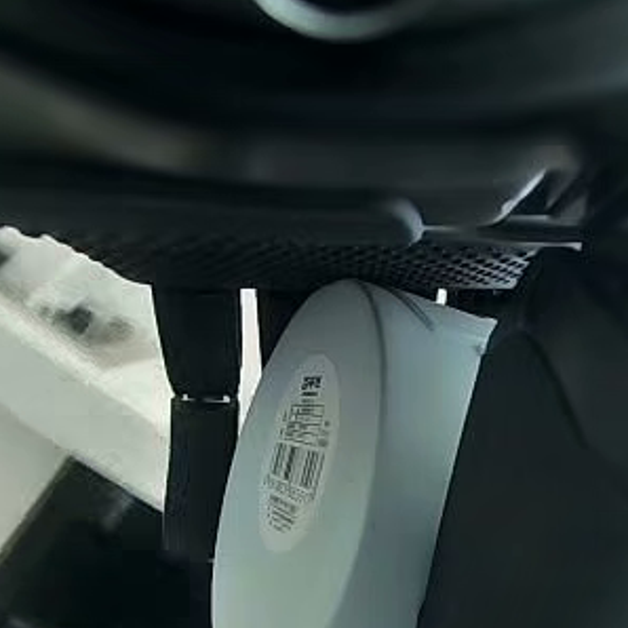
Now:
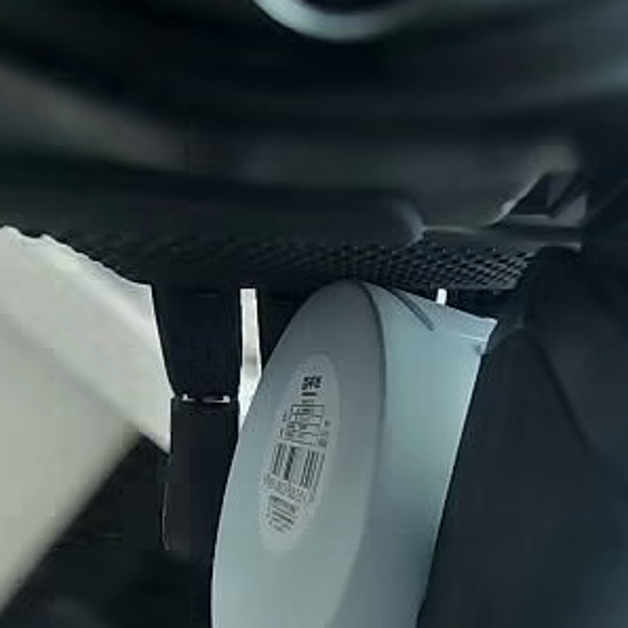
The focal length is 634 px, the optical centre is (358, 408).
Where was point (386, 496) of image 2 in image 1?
moved
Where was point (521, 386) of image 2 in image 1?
on the gripper
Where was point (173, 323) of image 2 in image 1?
on the gripper
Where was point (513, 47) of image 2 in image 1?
on the gripper
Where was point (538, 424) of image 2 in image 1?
on the gripper
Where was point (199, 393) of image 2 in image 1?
on the gripper
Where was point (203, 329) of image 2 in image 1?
on the gripper
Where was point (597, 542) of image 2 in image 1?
on the gripper
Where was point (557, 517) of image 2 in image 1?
on the gripper
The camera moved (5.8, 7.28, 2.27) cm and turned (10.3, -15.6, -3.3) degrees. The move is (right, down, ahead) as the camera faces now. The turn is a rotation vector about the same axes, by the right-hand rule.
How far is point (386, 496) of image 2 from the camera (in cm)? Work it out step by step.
In image 1: it moved, so can't triangulate
Estimated depth ~ 8.6 cm
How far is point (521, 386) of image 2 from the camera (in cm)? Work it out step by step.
In image 1: it moves with the camera, so can't triangulate
Estimated depth ~ 6.9 cm
